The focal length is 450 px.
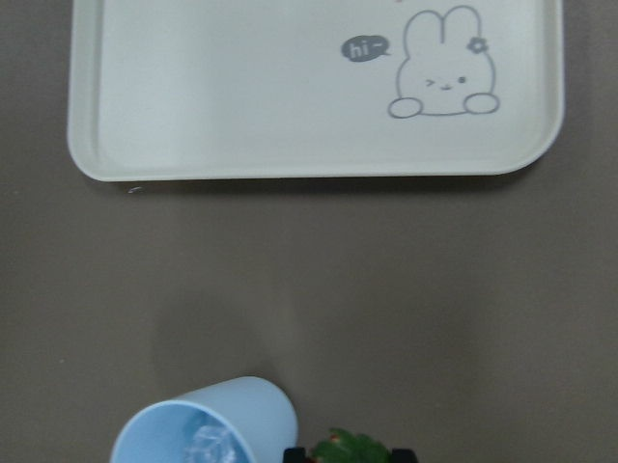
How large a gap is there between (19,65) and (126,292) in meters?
0.20

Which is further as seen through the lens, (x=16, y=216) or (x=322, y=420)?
(x=16, y=216)

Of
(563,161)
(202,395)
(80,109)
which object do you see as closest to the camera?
(202,395)

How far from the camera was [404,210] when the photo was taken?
25.8 cm

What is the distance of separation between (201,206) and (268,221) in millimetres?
48

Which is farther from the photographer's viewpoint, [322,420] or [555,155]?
[322,420]

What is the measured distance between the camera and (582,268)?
23.2cm

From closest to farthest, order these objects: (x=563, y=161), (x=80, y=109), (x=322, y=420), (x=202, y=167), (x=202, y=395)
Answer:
(x=202, y=395)
(x=563, y=161)
(x=322, y=420)
(x=202, y=167)
(x=80, y=109)

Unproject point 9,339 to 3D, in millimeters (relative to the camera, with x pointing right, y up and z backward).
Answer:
(-223, -81, -329)

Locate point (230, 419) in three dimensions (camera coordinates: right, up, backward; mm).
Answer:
(-36, -84, -199)

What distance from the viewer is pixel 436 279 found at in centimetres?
25.1

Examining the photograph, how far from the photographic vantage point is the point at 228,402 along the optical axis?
0.21 metres

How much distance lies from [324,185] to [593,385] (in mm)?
178

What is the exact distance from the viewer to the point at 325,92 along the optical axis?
272 mm

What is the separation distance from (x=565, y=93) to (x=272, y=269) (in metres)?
0.19

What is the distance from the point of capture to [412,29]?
0.26 metres

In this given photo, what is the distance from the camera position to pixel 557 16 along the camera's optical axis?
0.776ft

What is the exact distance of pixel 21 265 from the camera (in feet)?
1.08

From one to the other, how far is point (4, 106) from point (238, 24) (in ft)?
0.65

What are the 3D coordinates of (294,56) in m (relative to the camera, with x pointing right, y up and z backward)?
(-0.009, 0.108, -0.278)

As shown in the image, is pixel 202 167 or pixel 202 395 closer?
pixel 202 395

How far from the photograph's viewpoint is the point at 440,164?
0.820 ft

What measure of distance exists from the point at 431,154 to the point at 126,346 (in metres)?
0.23
